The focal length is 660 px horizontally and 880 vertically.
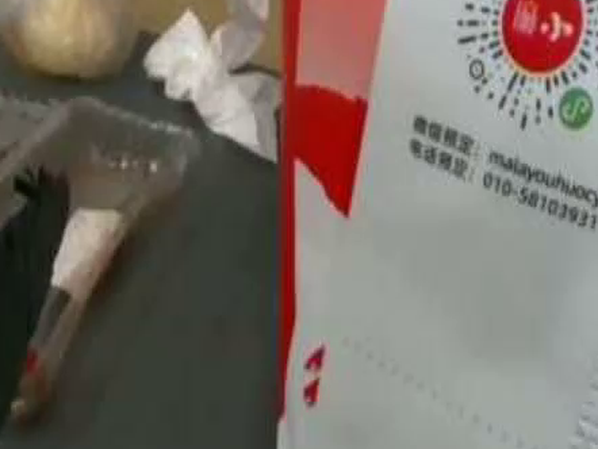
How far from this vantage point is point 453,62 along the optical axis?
195 millimetres

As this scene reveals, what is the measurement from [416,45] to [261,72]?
0.39 meters

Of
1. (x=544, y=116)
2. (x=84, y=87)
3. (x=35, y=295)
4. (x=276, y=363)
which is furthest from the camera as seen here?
(x=84, y=87)

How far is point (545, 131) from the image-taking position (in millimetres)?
191

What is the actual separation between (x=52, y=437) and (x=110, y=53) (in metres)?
0.29

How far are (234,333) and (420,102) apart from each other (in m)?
0.20

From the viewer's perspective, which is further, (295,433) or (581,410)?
(295,433)

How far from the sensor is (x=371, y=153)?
8.50 inches

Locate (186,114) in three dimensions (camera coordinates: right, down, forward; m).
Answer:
(-0.091, -0.067, 0.526)

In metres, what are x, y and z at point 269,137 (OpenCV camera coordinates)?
(-0.022, -0.051, 0.507)

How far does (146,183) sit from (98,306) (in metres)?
0.09

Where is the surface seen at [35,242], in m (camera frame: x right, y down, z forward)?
(-0.042, 0.002, 0.105)

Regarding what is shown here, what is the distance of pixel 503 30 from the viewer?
0.19 m

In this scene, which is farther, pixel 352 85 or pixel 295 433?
pixel 295 433

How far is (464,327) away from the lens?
219 millimetres

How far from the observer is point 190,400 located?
0.34 metres

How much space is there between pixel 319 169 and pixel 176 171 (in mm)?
231

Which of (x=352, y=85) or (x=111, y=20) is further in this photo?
(x=111, y=20)

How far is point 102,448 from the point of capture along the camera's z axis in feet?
1.03

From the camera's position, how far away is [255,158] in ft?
1.63

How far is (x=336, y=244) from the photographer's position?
236 mm

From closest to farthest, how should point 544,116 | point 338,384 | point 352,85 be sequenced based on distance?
1. point 544,116
2. point 352,85
3. point 338,384

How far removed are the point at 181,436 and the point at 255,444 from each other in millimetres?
36
